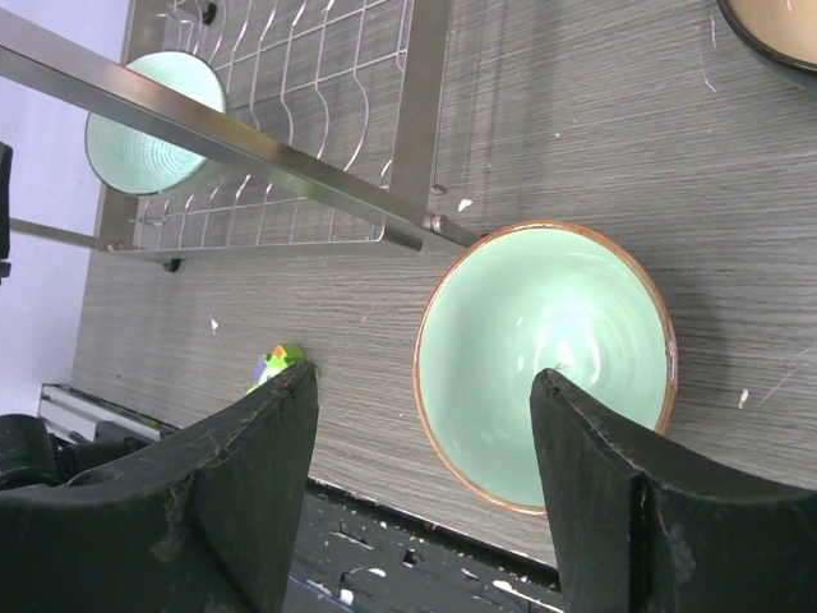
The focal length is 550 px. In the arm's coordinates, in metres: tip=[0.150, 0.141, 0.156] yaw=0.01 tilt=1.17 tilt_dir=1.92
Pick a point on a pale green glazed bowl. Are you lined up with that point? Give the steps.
Pale green glazed bowl: pixel (547, 300)
Going straight down, the gripper lands at: (623, 393)
Gap right in the image ~ -0.024 m
Gap up in the image ~ 0.043 m
Image right, in the arm's axes = (cos(yaw), sin(yaw)) = (cos(0.01), sin(0.01)) = (1.000, 0.010)
Image up, in the arm's axes = (-sin(yaw), cos(yaw)) = (-0.010, 1.000)
Move = gap right * image right + gap up * image up = -0.024 * (1.000, 0.010) + 0.043 * (-0.010, 1.000) = (-0.024, 0.043) m
Target = tip + move = (0.150, 0.141) + (-0.024, 0.043) = (0.126, 0.184) m
Distance to move = sqrt((-0.024)**2 + 0.043**2) = 0.049 m
Lined up (within 0.02 m)? 0.049 >= 0.02, so no
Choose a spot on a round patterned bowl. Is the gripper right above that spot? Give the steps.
Round patterned bowl: pixel (144, 166)
Going straight down, the gripper lands at: (623, 393)
Gap right in the image ~ -0.281 m
Gap up in the image ~ 0.160 m
Image right, in the arm's axes = (cos(yaw), sin(yaw)) = (cos(0.01), sin(0.01)) = (1.000, 0.010)
Image up, in the arm's axes = (-sin(yaw), cos(yaw)) = (-0.010, 1.000)
Move = gap right * image right + gap up * image up = -0.281 * (1.000, 0.010) + 0.160 * (-0.010, 1.000) = (-0.283, 0.157) m
Target = tip + move = (0.150, 0.141) + (-0.283, 0.157) = (-0.133, 0.298) m
Distance to move = sqrt((-0.283)**2 + 0.157**2) = 0.324 m
Lined up (within 0.02 m)? 0.324 >= 0.02, so no
